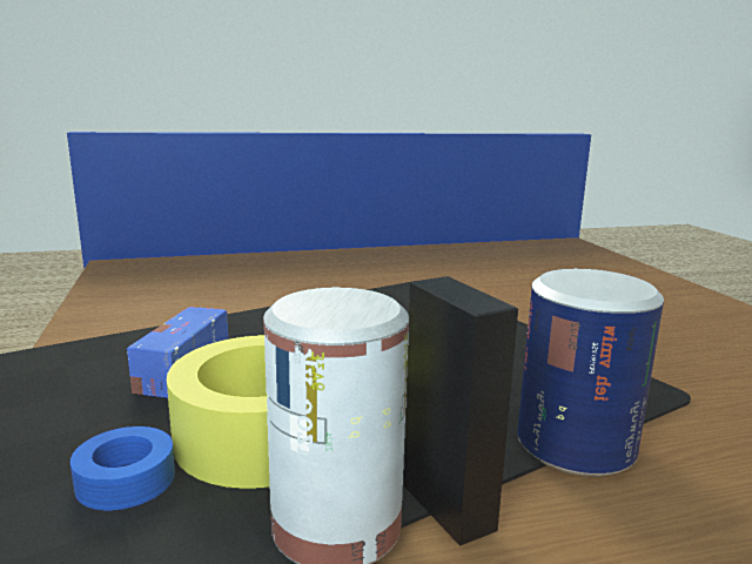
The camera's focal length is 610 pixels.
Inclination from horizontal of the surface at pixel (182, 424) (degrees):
90
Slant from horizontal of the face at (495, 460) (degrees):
90
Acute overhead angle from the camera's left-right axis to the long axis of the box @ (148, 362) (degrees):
78
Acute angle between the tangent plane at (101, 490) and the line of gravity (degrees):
0
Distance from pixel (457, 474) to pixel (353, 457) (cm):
6.2
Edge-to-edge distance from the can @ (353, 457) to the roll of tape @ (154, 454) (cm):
7.0
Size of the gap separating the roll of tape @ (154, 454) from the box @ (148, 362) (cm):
7.0
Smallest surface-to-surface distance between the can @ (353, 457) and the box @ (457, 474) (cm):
1.6
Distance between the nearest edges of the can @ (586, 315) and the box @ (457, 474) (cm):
6.0
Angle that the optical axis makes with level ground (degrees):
17
